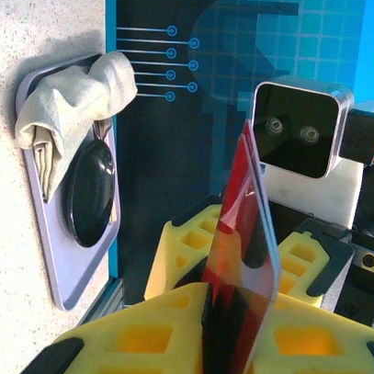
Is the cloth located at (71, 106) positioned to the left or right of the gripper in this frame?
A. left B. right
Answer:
A
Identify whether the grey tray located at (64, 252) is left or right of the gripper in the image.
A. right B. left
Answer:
B
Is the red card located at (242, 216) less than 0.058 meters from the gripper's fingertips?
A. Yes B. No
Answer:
A
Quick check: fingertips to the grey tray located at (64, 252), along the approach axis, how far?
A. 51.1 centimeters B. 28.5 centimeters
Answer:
B
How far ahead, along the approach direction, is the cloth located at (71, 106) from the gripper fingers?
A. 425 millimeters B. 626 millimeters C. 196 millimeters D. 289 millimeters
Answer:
D
